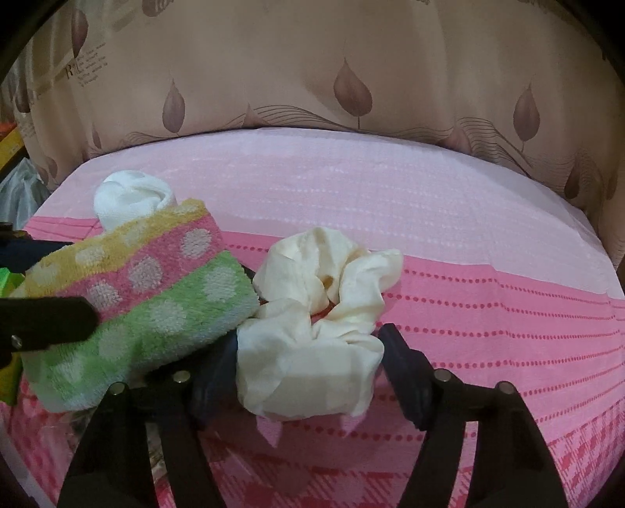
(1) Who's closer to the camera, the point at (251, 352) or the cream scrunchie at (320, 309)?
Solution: the point at (251, 352)
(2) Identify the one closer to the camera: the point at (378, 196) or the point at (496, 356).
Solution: the point at (496, 356)
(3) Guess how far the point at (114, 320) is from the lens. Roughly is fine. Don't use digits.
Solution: seven centimetres
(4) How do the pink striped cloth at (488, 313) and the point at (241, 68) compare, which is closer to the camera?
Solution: the pink striped cloth at (488, 313)
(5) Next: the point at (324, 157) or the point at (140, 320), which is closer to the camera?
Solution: the point at (140, 320)
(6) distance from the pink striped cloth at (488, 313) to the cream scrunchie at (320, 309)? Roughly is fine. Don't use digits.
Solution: eleven centimetres
